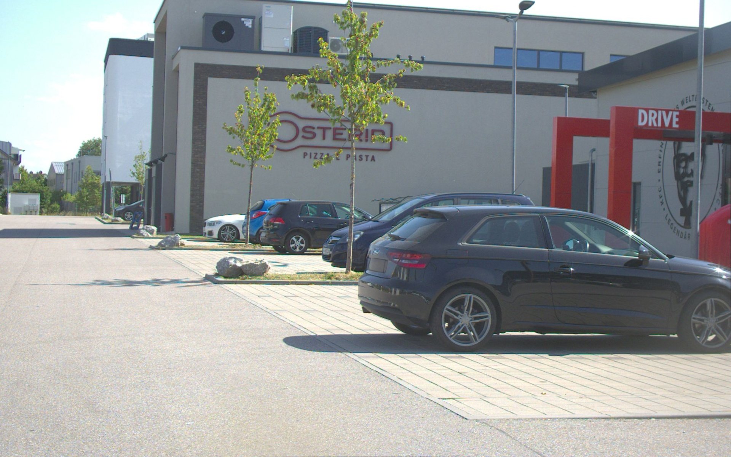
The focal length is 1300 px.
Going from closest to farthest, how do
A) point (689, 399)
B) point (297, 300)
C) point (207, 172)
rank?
1. point (689, 399)
2. point (297, 300)
3. point (207, 172)

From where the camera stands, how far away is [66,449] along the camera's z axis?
7.72 metres

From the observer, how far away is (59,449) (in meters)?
7.77

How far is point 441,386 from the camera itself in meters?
10.5

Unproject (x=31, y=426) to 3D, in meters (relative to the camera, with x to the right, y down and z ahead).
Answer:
(-2.16, 1.31, 8.49)

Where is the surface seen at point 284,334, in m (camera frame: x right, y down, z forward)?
(-0.85, 1.19, 14.10)

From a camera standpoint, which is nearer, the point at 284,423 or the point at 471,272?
the point at 284,423

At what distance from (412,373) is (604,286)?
2470 mm

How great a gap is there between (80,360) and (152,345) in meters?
1.28

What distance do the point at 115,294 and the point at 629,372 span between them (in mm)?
10065

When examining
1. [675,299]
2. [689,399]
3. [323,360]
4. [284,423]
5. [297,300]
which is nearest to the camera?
[284,423]

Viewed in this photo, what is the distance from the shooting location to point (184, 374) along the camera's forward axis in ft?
36.0

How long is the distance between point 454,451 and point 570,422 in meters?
1.31

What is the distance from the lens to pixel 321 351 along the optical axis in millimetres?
12600

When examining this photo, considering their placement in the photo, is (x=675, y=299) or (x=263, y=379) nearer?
(x=263, y=379)

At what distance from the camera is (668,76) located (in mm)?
36208

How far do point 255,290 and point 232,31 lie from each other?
31.2 meters

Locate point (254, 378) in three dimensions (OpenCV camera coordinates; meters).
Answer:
(-0.89, 1.25, 10.66)

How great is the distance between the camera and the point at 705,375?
461 inches

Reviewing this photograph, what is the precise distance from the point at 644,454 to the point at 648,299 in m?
5.13

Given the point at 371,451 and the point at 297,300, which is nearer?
the point at 371,451

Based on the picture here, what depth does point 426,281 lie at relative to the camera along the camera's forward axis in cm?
1242

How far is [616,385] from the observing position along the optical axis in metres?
10.8
